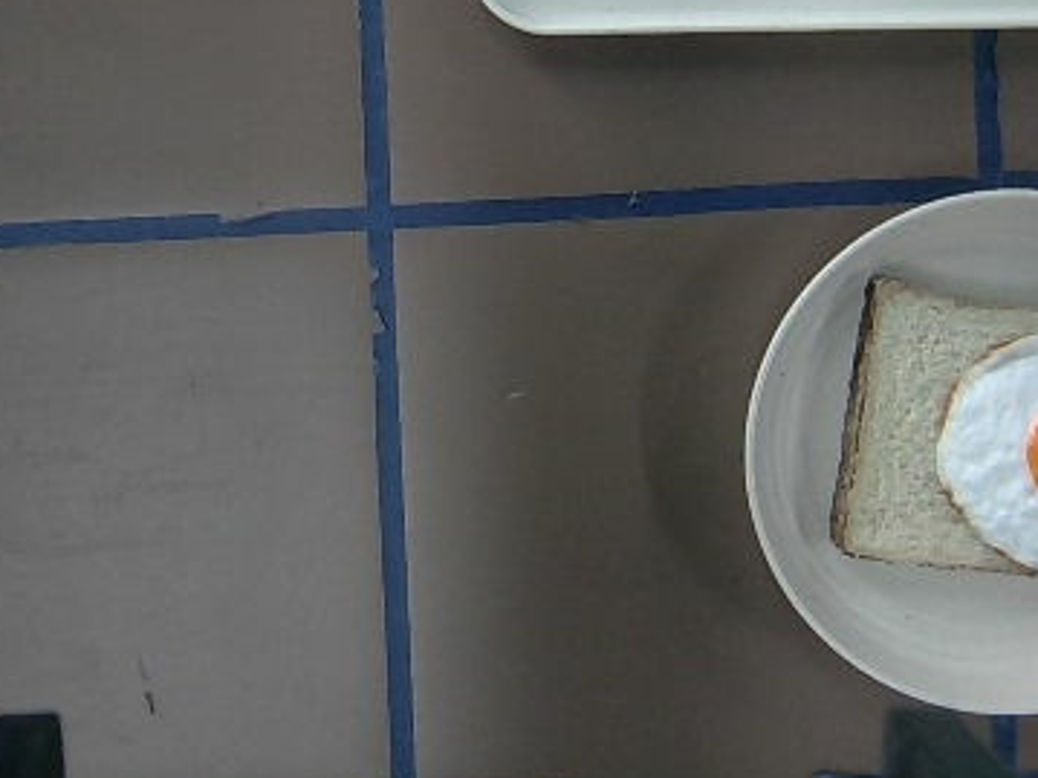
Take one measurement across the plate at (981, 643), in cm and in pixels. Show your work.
Real size ~ 20.0 cm
Edges: (1010, 192), (1010, 712)
Size in the image = 712 - 192 = 520 px
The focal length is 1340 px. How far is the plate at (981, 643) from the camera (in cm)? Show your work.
Distance = focal length * real size / size in the image = 1340 * 20.0 / 520 = 51.5 cm
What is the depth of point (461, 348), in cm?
53.8
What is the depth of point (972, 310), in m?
0.513
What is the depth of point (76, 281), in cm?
54.5
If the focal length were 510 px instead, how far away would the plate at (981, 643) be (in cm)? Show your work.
Distance = focal length * real size / size in the image = 510 * 20.0 / 520 = 19.6 cm
